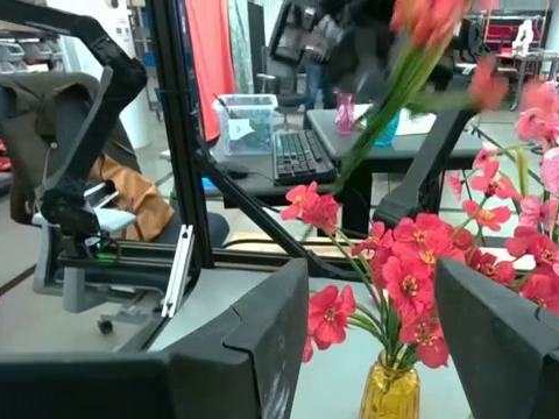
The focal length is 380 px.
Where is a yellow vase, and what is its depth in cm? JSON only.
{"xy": [390, 402], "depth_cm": 38.0}
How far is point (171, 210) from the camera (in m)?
1.51
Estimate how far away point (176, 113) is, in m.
0.57
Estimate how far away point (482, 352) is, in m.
0.08
